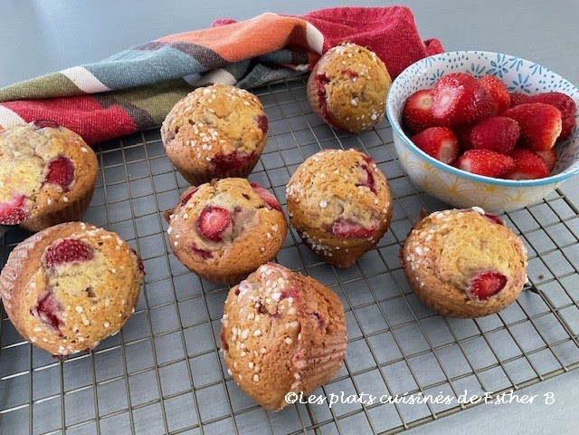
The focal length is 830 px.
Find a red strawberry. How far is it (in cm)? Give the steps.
Pixel: (460, 100)
Edges: (432, 99), (491, 102)
Apparent size = sqrt((491 - 432)^2 + (102 - 99)^2) = 59 px
Real size: about 3.5 cm
Distance from the camera = focal length * real size / apparent size = 830 * 3.5 / 59 = 49.2 cm
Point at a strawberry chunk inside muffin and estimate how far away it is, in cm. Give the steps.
Pixel: (49, 311)
Edges: (42, 294), (61, 335)
Apparent size = sqrt((61 - 42)^2 + (335 - 294)^2) = 45 px
Real size: about 2.4 cm
Distance from the camera = focal length * real size / apparent size = 830 * 2.4 / 45 = 44.3 cm
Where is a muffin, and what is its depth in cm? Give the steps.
Pixel: (281, 335)
Edges: (278, 410), (285, 268)
Apparent size = sqrt((285 - 278)^2 + (410 - 268)^2) = 142 px
Real size: about 7.2 cm
Distance from the camera = focal length * real size / apparent size = 830 * 7.2 / 142 = 42.1 cm
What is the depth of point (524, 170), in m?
0.481
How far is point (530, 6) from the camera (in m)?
0.714
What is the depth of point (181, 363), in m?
0.451
